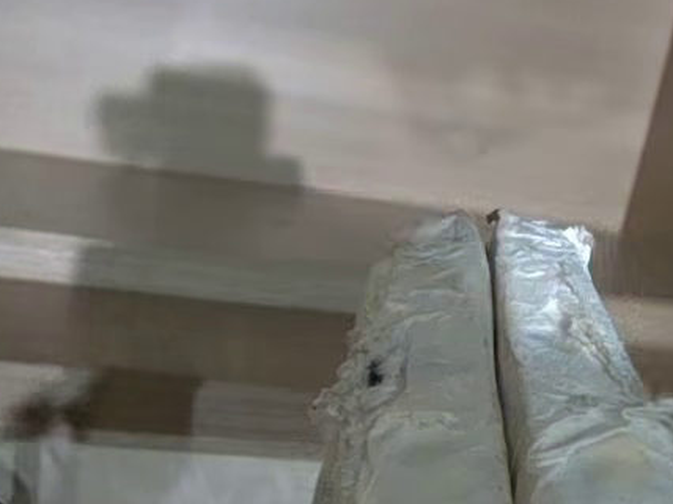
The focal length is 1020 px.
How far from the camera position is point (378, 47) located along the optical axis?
461 mm

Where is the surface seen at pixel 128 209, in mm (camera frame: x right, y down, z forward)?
(-81, -16, 403)

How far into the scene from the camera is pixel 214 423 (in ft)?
0.977

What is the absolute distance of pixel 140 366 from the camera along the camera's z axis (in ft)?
1.000

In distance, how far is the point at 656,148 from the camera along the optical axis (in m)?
0.479

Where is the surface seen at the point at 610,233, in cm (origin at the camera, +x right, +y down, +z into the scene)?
(13.9, -0.9, 50.5)

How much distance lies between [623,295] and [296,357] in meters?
0.149

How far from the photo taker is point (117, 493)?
76.0 cm

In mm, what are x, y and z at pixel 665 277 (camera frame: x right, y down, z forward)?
(143, 11, 433)

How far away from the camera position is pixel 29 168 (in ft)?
1.410

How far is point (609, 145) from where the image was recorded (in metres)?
0.489

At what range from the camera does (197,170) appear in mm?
467

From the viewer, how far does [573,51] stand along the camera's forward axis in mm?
473

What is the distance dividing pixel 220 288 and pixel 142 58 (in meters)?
0.131
